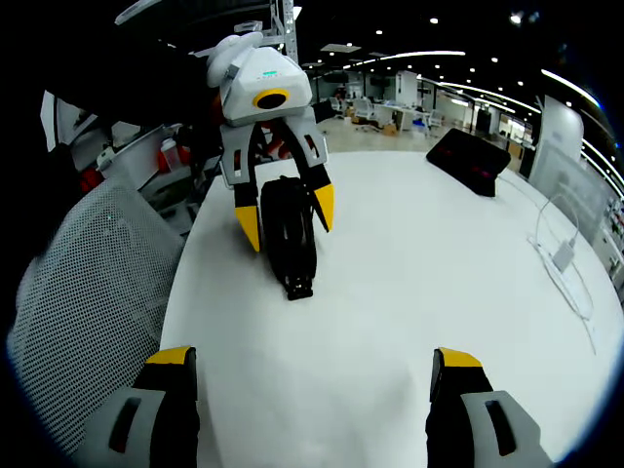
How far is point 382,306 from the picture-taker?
17.3 centimetres

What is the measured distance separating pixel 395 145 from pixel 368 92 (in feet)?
9.553

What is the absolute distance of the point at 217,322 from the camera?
0.553ft

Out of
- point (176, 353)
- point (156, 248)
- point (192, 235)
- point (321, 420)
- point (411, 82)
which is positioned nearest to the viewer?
point (176, 353)

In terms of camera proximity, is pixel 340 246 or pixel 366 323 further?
pixel 340 246

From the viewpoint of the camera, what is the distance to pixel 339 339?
0.154m

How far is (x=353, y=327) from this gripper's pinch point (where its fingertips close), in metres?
0.047

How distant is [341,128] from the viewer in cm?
375.0

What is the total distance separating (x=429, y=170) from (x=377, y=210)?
0.252 m

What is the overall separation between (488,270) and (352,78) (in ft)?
19.417

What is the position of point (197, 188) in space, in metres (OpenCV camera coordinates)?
(-0.746, -0.377, 1.146)

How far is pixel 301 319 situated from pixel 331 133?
3.940m

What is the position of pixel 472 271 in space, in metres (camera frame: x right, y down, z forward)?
(0.185, 0.028, 0.187)

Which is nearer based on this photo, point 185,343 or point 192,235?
point 185,343

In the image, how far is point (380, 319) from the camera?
164 millimetres

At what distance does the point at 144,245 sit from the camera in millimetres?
213

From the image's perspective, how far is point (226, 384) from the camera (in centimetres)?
12.6

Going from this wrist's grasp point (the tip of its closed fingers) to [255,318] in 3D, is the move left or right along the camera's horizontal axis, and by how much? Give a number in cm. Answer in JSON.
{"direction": "left", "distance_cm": 5.5}

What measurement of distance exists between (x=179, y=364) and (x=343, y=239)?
21.0 cm

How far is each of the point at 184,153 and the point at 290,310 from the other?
1.168 meters

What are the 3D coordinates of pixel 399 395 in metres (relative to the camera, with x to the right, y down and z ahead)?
(0.063, 0.109, 0.113)

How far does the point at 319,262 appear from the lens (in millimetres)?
222

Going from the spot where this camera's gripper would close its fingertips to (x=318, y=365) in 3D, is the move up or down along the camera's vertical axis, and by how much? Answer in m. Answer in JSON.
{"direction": "down", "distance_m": 0.028}

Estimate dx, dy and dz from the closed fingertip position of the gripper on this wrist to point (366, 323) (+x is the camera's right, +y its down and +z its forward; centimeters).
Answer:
(4.1, 0.3, 3.8)

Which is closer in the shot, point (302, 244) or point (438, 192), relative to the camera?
point (302, 244)

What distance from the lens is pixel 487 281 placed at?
0.569 ft

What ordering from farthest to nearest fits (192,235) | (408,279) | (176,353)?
(192,235)
(408,279)
(176,353)
